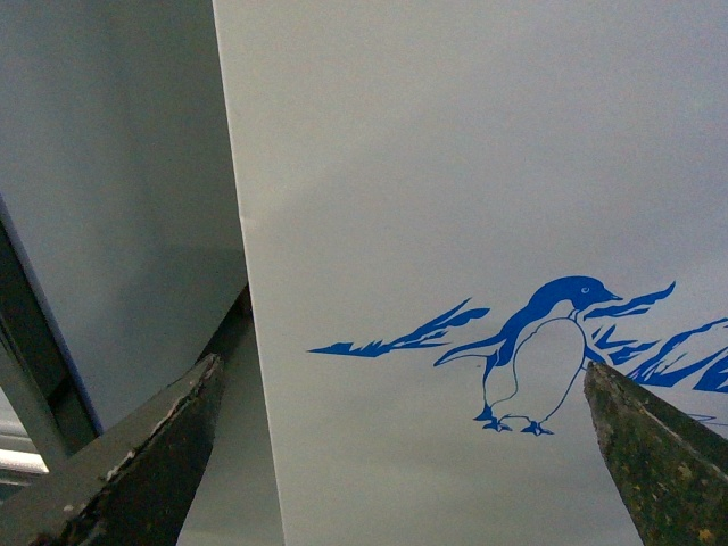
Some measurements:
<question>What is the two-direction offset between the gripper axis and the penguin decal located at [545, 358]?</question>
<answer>You'd move 4.0 in right and 4.4 in down.</answer>
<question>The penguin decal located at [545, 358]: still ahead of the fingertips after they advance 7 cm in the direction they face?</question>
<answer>Yes</answer>
